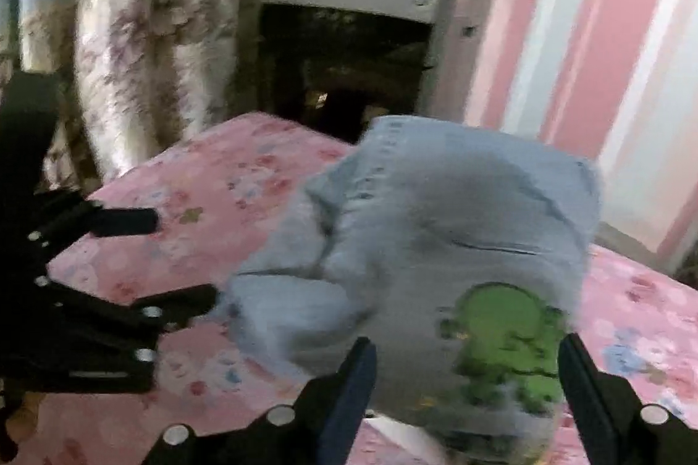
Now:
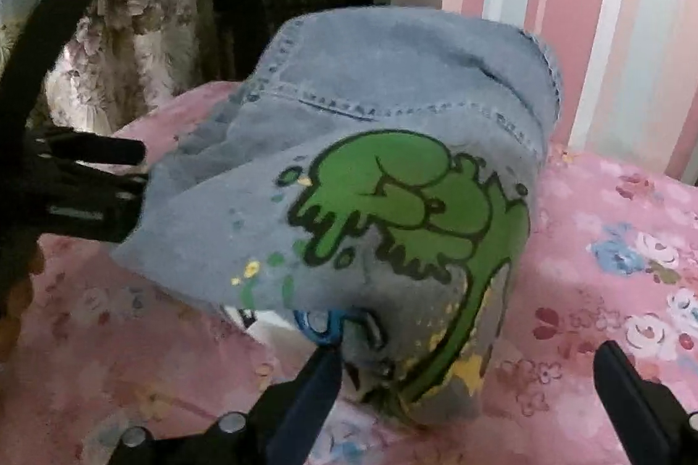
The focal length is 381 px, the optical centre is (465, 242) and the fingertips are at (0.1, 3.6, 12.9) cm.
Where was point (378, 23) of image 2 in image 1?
[467, 145]
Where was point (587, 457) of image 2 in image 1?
out of view
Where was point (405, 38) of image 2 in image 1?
[489, 164]
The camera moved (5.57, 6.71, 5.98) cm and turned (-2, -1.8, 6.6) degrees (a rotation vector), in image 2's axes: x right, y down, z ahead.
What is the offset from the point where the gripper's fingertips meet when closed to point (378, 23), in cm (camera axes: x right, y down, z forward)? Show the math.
Match in image 1: (467, 145)
Lens distortion: too large to triangulate
Depth by eye ≈ 22.2 cm
Right of the camera ≈ -5.9 cm
Down from the camera ≈ -14.8 cm
Offset = (right, down, depth) - fingertips = (-5.9, -14.8, 22.2) - (0.1, 3.6, 12.9) = (-6.0, -18.4, 9.3) cm
Between the fingers? no
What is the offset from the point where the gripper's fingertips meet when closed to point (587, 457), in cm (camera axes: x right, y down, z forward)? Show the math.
Match in image 1: out of view, so can't triangulate
Depth by eye ≈ 14.1 cm
Right of the camera ≈ 5.4 cm
Down from the camera ≈ 9.5 cm
Offset = (right, down, depth) - fingertips = (5.4, 9.5, 14.1) - (0.1, 3.6, 12.9) = (5.3, 5.9, 1.2) cm
Between the fingers? no
